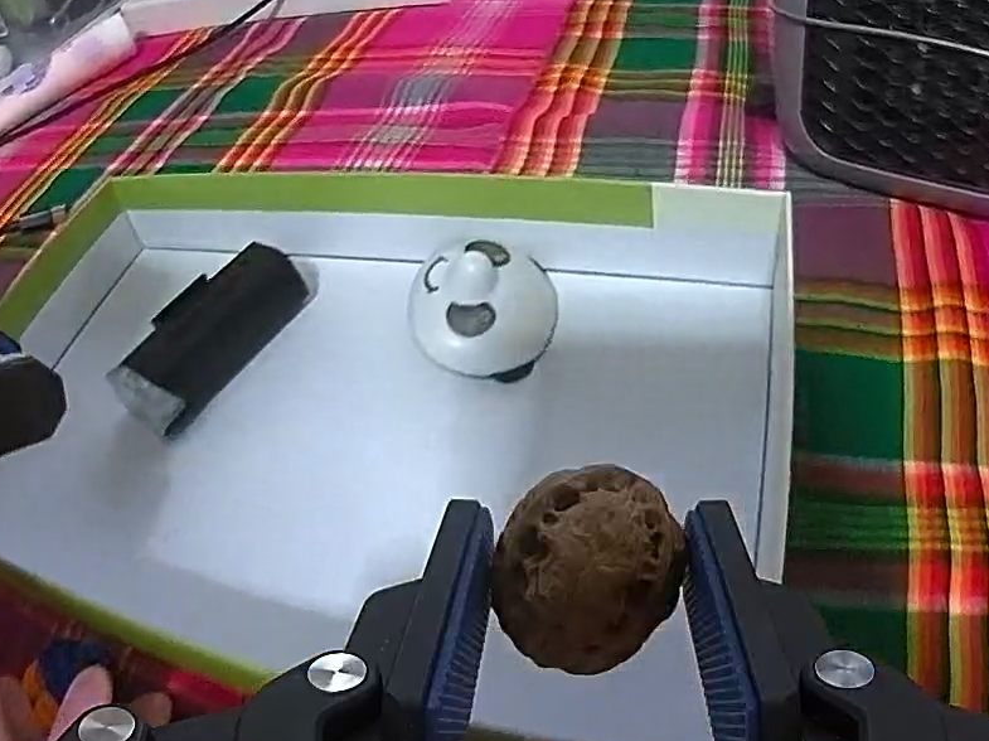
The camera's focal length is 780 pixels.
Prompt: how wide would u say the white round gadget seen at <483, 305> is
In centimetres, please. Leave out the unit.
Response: 4.0

